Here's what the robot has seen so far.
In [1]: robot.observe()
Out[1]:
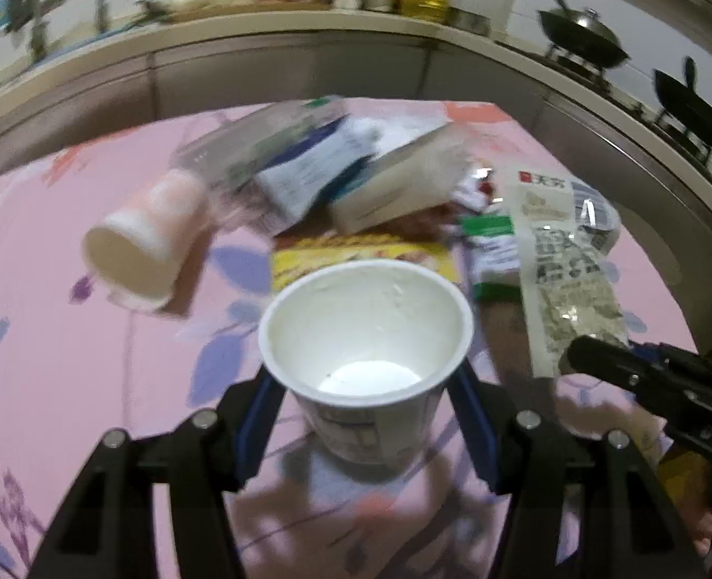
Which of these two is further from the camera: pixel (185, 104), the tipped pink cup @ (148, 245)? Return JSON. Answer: {"answer": "pixel (185, 104)"}
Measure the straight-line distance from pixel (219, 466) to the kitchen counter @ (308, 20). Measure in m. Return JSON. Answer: {"answer_m": 0.757}
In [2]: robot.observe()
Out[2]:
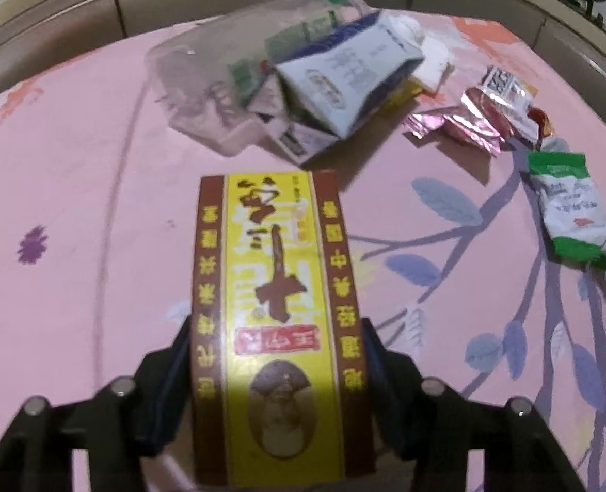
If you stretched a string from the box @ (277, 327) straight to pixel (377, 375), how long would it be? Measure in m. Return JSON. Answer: {"answer_m": 0.036}
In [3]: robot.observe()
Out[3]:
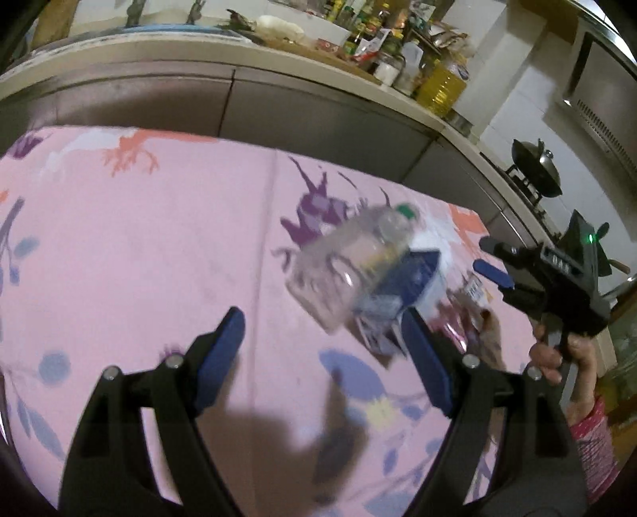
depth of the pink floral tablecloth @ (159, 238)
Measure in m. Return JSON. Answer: {"answer_m": 0.189}
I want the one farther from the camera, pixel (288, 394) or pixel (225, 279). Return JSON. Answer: {"answer": "pixel (225, 279)"}
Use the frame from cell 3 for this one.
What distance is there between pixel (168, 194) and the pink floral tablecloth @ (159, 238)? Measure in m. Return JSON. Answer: {"answer_m": 0.060}
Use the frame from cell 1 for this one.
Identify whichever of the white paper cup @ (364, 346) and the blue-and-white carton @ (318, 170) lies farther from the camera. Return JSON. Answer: {"answer": "blue-and-white carton"}
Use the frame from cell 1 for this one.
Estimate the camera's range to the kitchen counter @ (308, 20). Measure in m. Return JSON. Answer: {"answer_m": 0.514}
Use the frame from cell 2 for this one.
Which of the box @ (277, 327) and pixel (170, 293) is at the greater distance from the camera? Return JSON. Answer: {"answer": "pixel (170, 293)"}
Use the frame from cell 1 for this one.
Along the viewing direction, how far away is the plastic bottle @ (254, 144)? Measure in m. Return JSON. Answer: {"answer_m": 0.229}
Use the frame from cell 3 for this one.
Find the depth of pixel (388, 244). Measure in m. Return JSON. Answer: {"answer_m": 0.214}
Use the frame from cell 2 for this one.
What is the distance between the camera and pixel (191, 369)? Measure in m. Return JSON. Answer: {"answer_m": 0.092}
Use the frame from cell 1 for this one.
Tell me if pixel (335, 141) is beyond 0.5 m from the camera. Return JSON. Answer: {"answer": false}
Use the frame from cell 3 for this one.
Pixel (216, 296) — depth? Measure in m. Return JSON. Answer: {"answer_m": 0.184}
